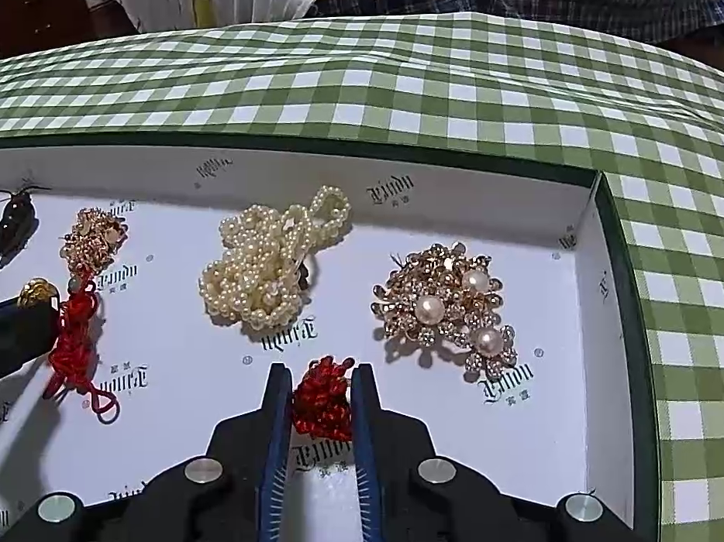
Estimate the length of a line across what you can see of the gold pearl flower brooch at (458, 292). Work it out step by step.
Actual size ≈ 3.2 cm
Edge pixels: (436, 344), (474, 256)
Size in the image = √((474 − 436)² + (344 − 256)²) = 96 px
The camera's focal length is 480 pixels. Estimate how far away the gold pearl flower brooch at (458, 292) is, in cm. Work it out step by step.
Distance = focal length × actual size ÷ size in the image = 480 × 3.2 ÷ 96 = 16.0 cm
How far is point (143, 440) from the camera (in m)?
0.134
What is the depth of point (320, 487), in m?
0.122
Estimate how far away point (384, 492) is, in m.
0.075
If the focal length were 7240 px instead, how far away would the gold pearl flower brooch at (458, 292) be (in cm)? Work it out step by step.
Distance = focal length × actual size ÷ size in the image = 7240 × 3.2 ÷ 96 = 241.3 cm
